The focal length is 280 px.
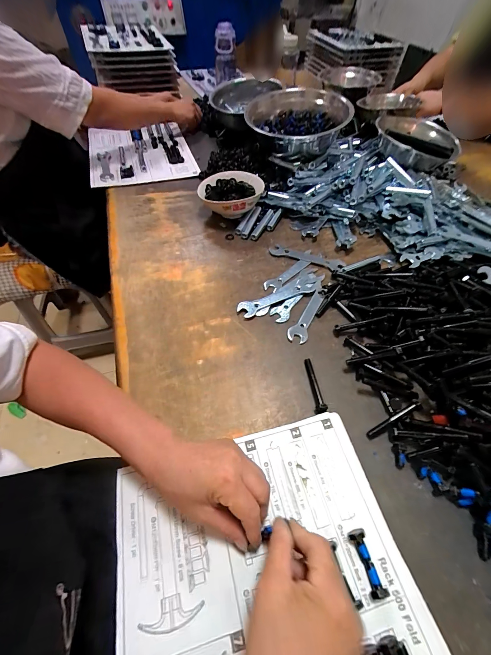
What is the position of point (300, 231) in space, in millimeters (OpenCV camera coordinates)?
(124, -216, 634)

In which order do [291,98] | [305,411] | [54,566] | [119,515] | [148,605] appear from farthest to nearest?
[291,98]
[305,411]
[119,515]
[148,605]
[54,566]

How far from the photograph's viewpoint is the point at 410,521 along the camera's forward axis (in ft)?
1.043

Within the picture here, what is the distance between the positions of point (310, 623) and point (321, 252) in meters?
0.547

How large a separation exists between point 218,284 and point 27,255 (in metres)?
0.759

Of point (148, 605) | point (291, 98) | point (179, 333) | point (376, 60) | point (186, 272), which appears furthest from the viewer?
point (376, 60)

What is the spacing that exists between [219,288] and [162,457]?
31.2 centimetres

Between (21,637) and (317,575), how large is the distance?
7.69 inches

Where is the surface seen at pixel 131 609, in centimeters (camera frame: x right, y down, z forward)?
(-10.5, 26.0, 25.8)

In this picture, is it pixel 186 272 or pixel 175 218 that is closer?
pixel 186 272

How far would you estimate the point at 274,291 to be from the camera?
1.691 ft

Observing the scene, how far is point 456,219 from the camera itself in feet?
1.949

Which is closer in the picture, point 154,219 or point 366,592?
point 366,592

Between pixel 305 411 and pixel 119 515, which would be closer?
pixel 119 515

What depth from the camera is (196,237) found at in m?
0.595

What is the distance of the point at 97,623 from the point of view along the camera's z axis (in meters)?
0.256

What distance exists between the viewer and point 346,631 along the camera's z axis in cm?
18.9

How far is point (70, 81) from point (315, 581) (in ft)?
3.007

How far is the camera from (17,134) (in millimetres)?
628

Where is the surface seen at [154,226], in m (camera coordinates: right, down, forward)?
(-0.200, -0.222, 0.618)

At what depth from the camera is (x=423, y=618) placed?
264 millimetres

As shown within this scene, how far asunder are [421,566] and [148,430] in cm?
31.9

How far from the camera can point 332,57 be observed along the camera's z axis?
1.553 meters
